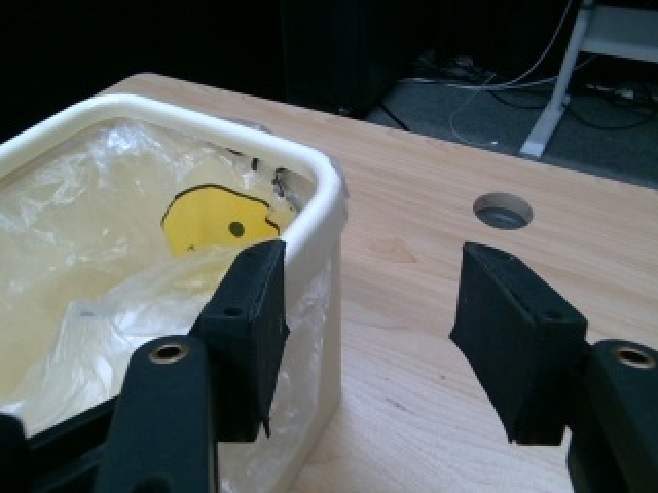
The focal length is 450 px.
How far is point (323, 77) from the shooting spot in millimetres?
1591

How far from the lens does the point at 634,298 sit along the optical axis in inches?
12.24

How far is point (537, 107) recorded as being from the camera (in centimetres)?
172.8

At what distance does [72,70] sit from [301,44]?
0.76 metres

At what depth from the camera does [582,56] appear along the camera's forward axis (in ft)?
5.50

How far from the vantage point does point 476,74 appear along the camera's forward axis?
1.94 meters

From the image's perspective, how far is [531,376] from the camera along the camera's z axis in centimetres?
7.2

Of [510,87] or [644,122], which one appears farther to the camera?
[510,87]

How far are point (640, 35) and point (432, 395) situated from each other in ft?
5.84

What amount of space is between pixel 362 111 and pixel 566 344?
5.742 feet

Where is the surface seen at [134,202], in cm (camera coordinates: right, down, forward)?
(-10.3, -2.3, 23.7)

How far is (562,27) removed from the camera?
5.490ft

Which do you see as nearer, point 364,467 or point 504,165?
point 364,467

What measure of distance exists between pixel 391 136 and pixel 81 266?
0.34 meters

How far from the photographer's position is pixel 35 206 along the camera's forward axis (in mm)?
218

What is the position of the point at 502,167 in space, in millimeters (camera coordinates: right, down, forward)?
(168, -76, 429)

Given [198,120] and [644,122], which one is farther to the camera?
[644,122]
